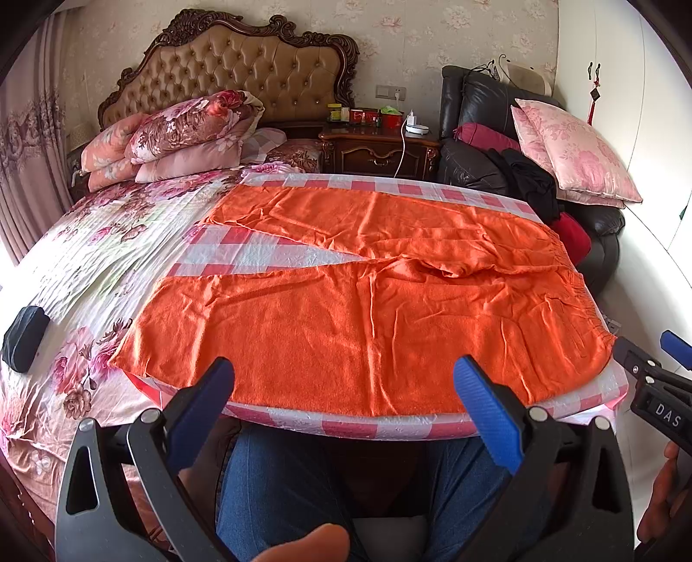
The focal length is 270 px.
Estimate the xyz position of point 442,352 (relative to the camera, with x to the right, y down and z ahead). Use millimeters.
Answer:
(116, 80, 297)

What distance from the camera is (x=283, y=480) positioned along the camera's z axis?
0.26 meters

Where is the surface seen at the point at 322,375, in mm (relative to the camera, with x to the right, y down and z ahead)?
(-24, 97, 278)

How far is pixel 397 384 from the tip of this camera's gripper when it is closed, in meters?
0.17

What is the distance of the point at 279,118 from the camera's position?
51.80 inches

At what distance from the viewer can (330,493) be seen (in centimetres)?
26.3

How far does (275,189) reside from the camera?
59.4cm

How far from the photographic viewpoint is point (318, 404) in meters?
0.25

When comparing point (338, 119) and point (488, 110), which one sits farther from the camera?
point (338, 119)

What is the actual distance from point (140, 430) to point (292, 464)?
0.29 meters

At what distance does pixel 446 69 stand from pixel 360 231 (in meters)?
1.29

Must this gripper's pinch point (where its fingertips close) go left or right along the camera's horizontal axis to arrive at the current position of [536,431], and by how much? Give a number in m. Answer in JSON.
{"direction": "right", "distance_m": 0.058}

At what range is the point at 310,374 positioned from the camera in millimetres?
279

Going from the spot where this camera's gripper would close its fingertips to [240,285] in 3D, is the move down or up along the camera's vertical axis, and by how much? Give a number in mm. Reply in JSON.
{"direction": "up", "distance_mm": 35}

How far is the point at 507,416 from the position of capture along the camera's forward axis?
0.219 feet

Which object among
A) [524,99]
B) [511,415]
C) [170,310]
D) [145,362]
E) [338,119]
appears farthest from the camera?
[338,119]

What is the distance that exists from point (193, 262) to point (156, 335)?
154mm

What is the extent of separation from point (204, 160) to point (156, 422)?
1251 millimetres

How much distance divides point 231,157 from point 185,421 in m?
1.25

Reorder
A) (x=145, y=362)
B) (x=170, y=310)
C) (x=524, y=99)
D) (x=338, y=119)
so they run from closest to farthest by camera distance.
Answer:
(x=145, y=362) → (x=170, y=310) → (x=524, y=99) → (x=338, y=119)

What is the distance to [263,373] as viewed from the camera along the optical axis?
0.909 ft

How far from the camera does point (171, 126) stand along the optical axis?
0.85 meters

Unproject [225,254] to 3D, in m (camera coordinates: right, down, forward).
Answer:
(-0.202, -0.052, 0.419)

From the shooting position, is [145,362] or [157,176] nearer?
[145,362]

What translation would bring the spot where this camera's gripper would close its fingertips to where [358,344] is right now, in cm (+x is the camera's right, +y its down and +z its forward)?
(1.6, 3.4, 17.6)

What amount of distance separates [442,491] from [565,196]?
3.569 feet
